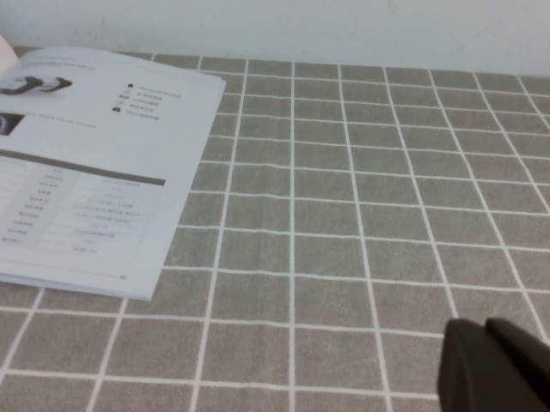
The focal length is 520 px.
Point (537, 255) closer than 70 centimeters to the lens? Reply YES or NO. YES.
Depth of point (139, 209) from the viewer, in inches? Maybe 14 inches.
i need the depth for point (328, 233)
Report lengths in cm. Close to 36 centimeters.
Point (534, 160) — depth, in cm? 45 centimeters.
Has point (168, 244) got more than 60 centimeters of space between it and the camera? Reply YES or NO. NO.
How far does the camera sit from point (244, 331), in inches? 11 inches or so.
